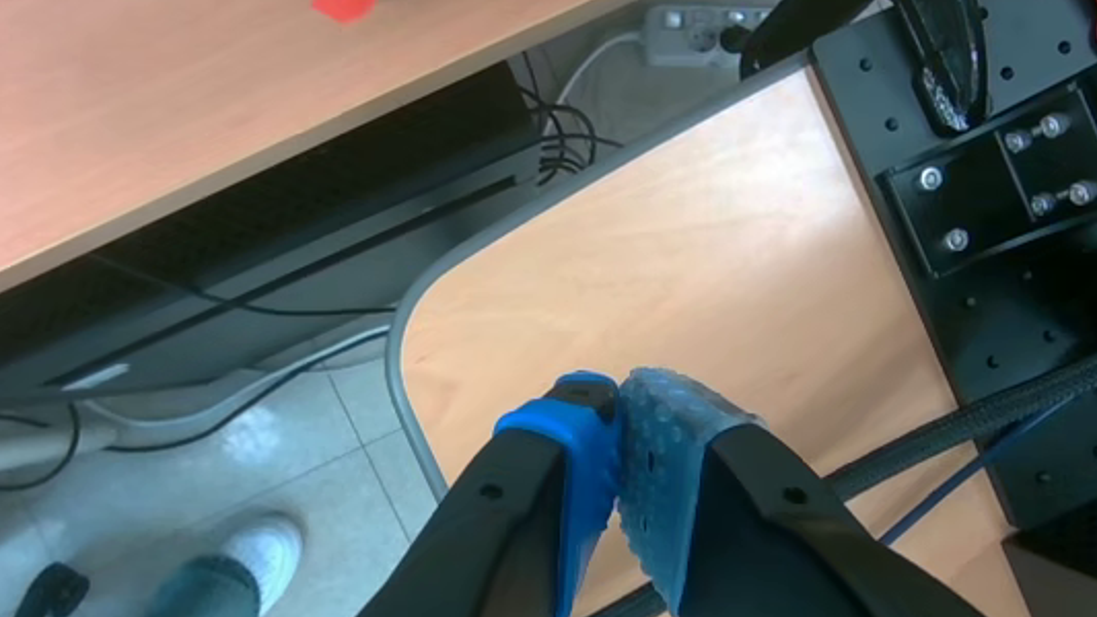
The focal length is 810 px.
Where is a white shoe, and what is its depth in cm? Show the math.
Location: (266, 548)
Endpoints: (251, 524), (287, 584)
Span in pixels = √((287 - 251)² + (584 - 524)²) = 70 px
Physical span ≈ 9.2 cm
Depth = focal length · physical span / span in pixels = 810 · 9.2 / 70 = 106.5 cm
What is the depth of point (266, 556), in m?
1.040
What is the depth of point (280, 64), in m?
0.381
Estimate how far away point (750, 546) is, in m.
0.091
